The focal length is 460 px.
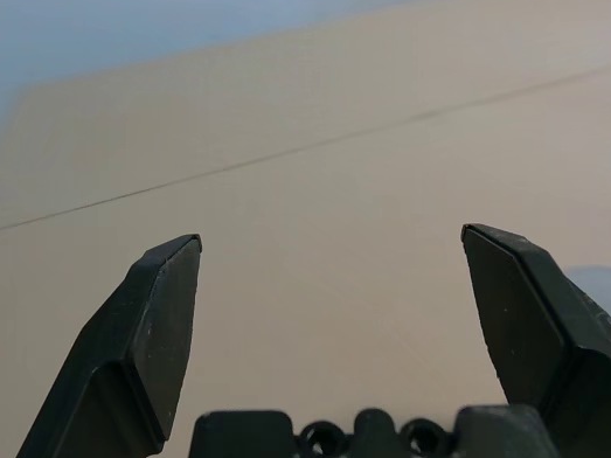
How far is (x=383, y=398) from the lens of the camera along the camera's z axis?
24.5 centimetres

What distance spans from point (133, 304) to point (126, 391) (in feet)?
0.053

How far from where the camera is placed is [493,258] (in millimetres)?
105

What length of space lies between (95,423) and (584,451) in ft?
0.262

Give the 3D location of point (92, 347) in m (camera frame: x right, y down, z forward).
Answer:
(-0.037, 0.021, 0.079)

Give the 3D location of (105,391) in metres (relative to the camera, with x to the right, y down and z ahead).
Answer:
(-0.034, 0.027, 0.077)

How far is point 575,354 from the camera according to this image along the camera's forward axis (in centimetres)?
7.5

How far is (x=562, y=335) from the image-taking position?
7.8 centimetres

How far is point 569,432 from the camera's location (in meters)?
0.079

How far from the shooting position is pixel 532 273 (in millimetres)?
90

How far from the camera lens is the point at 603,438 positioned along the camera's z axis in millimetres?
72

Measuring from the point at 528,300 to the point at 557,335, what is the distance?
1.1cm

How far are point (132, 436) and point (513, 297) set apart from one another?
0.079 metres

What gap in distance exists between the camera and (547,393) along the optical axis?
82mm

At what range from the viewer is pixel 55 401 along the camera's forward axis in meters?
0.070

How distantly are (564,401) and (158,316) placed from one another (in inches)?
3.01

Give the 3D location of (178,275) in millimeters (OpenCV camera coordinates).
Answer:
(-29, 10, 104)
